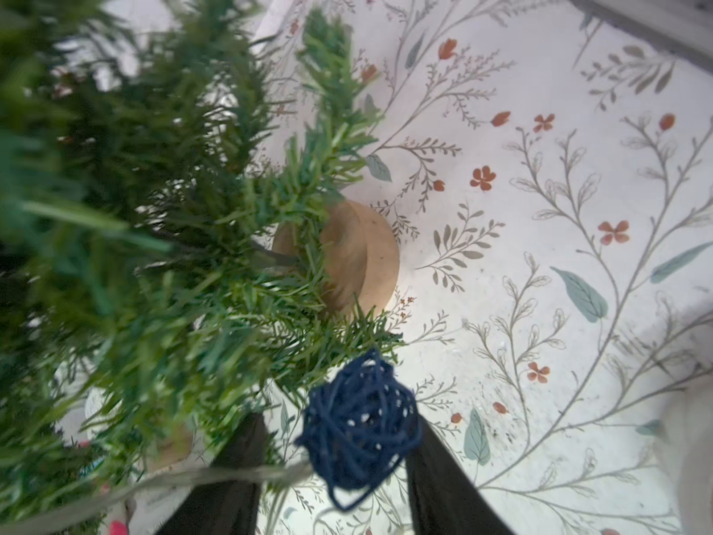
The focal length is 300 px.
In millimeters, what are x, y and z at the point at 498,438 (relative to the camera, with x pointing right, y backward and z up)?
(94, -210, -106)

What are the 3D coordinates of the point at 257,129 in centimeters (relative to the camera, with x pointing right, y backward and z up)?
(-4.5, -13.0, 5.8)

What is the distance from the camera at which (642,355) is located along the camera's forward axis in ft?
0.57

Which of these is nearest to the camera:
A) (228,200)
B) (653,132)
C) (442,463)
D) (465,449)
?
(442,463)

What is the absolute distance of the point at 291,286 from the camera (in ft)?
0.55

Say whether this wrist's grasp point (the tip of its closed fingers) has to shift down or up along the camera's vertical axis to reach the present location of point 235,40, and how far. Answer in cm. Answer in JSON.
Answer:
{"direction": "up", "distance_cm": 13.3}

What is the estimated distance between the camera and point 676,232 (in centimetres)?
16.9

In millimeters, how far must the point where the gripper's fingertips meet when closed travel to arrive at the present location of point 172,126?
121

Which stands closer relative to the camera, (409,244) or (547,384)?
(547,384)

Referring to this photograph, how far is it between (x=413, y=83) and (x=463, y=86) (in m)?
0.04

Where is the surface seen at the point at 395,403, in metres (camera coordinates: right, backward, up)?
(0.010, -0.084, -0.035)

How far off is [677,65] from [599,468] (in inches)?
8.25

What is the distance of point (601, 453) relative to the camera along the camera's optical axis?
0.18 meters

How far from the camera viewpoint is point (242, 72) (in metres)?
0.12

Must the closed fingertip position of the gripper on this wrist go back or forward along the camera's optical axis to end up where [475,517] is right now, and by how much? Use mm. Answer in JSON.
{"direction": "back", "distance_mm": 34}

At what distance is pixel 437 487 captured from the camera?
69 millimetres

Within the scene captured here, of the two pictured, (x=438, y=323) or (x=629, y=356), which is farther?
(x=438, y=323)

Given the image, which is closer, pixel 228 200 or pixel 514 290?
pixel 228 200

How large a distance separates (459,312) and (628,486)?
0.12 meters

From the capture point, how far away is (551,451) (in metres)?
0.19

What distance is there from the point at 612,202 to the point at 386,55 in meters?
0.21

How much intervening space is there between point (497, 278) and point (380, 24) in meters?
0.24

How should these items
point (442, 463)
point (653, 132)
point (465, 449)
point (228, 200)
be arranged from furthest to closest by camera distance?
1. point (465, 449)
2. point (653, 132)
3. point (228, 200)
4. point (442, 463)

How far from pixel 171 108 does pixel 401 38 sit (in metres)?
0.23

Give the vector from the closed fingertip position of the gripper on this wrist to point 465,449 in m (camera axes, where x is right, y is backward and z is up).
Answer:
(0.083, -0.125, -0.071)

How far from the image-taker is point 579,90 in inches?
7.65

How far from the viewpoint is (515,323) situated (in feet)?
0.68
